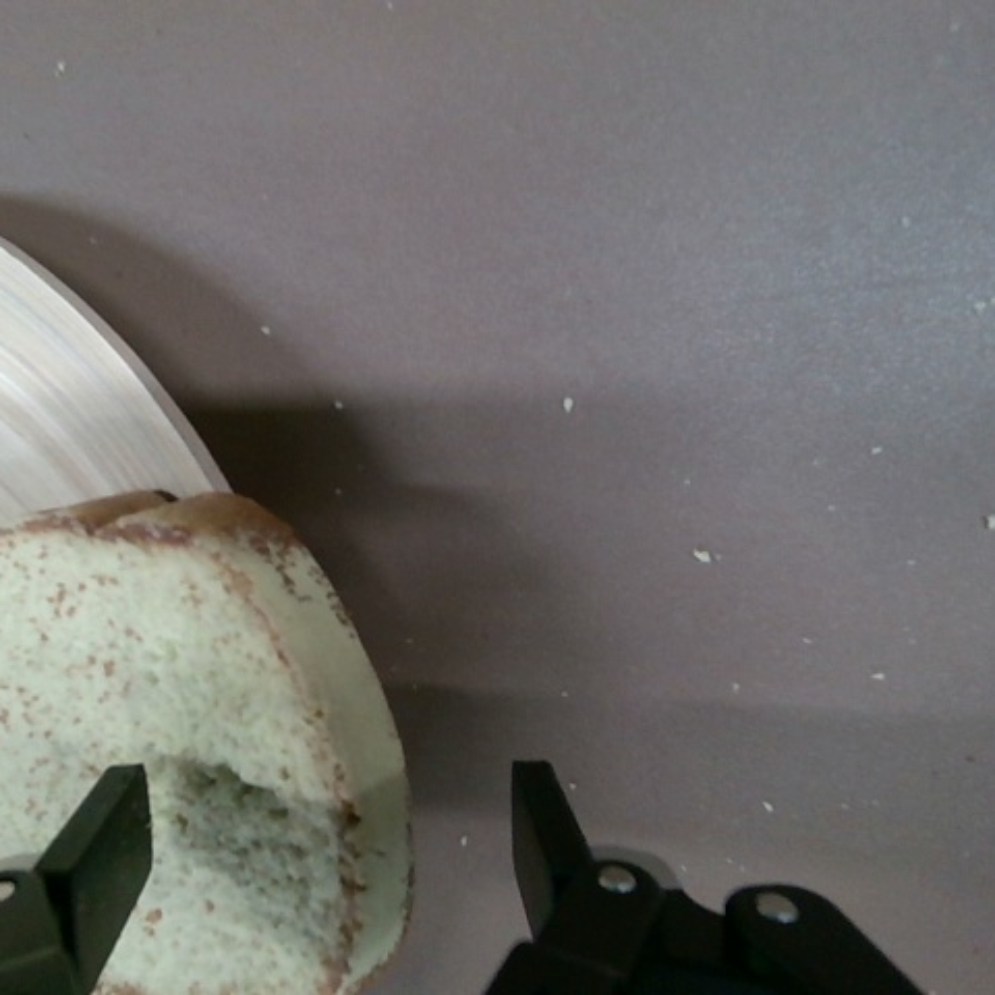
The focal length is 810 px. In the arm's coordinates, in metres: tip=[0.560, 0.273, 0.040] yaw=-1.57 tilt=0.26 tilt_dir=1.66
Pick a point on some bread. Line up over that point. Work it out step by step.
Bread: pixel (154, 631)
Going straight down, the gripper lands at: (329, 792)
Offset right in the image ≈ -0.026 m
Offset up in the image ≈ 0.038 m
Image right, in the arm's axes = (cos(yaw), sin(yaw)) = (cos(-1.57), sin(-1.57)) = (0.001, -1.000)
Image up, in the arm's axes = (-sin(yaw), cos(yaw)) = (1.000, 0.001)
Move = offset right × image right + offset up × image up = -0.026 × (0.001, -1.000) + 0.038 × (1.000, 0.001) = (0.038, 0.026) m
New position = tip + move = (0.560, 0.273) + (0.038, 0.026) = (0.598, 0.299) m
Length of the move = √(0.038² + 0.026²) = 0.046 m
Already lined up (within 0.02 m)? 0.046 ≥ 0.02, so no
